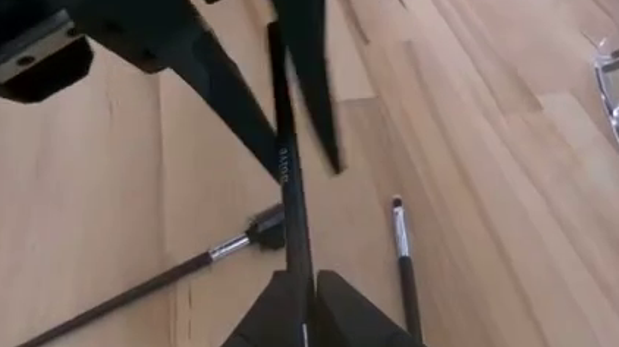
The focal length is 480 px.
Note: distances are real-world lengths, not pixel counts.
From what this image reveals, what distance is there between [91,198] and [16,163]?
5.7 centimetres

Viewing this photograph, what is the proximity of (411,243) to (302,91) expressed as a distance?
0.130m

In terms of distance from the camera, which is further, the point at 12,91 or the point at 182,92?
the point at 182,92

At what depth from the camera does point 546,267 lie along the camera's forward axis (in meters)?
0.238

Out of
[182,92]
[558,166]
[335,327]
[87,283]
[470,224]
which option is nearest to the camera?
[335,327]

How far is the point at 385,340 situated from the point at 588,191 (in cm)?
24.0

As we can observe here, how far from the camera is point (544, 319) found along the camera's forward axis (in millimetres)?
221

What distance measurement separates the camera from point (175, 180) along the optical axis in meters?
0.259

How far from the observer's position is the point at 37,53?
0.163m

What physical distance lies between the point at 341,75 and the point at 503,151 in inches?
4.32

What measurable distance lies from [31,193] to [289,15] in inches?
7.63

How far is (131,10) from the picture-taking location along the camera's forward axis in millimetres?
136

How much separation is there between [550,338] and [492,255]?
0.045 metres

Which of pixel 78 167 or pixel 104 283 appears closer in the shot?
pixel 104 283

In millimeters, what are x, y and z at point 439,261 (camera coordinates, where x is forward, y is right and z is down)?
(237, 62, 43)

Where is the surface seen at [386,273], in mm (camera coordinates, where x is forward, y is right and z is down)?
(231, 36, 48)

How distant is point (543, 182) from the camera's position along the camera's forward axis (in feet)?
0.889

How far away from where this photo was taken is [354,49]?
0.338m

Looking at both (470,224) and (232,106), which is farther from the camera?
(470,224)

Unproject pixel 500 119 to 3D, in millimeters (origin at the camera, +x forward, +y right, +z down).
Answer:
(301, 113, -32)

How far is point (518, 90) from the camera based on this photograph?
31.7 cm

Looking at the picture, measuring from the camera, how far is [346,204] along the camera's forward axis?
25.5cm

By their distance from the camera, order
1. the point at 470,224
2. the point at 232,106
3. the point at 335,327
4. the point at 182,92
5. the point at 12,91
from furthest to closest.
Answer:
1. the point at 182,92
2. the point at 470,224
3. the point at 12,91
4. the point at 232,106
5. the point at 335,327
